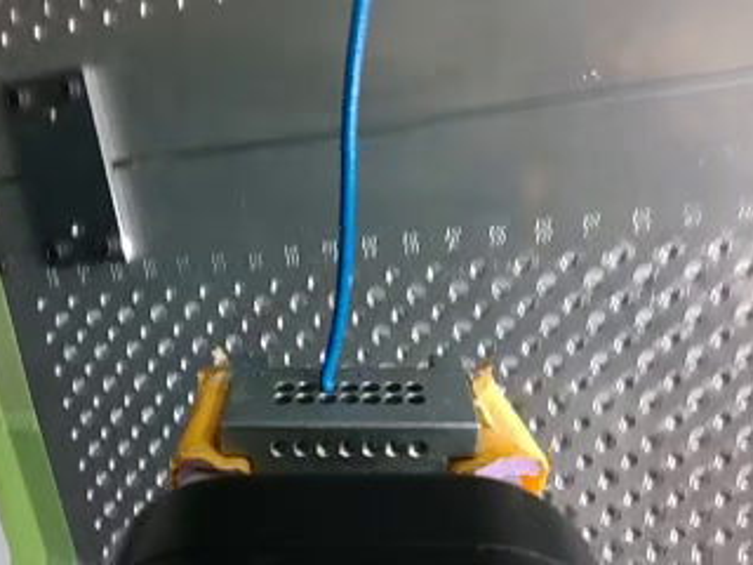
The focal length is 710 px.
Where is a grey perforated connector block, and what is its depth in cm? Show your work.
Position in the image: (391, 424)
Edges: (224, 417), (476, 417)
Apparent span = 476 - 224 = 252 px
Real span ~ 4.0 cm
Distance from the camera = focal length * real span / apparent span = 710 * 4.0 / 252 = 11.3 cm
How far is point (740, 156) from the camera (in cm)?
28.7
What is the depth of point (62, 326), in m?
0.40
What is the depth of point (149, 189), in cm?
35.9
